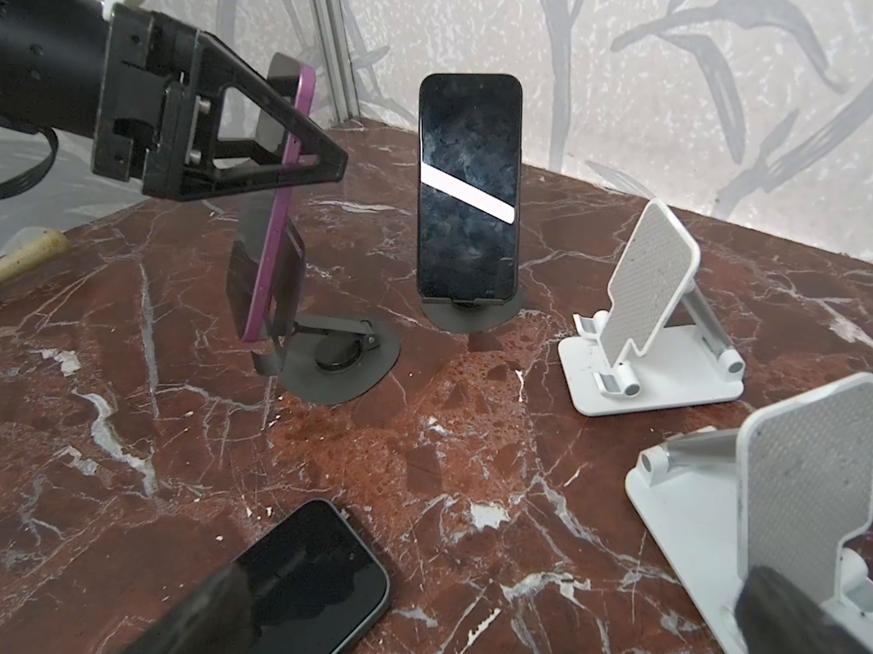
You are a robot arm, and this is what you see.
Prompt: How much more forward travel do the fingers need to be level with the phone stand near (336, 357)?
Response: 23.9 centimeters

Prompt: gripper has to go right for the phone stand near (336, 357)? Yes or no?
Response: No

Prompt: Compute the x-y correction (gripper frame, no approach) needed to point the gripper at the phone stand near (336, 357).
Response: Left: 11.3 centimeters, down: 10.1 centimeters

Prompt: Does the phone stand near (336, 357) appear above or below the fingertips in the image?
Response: Above

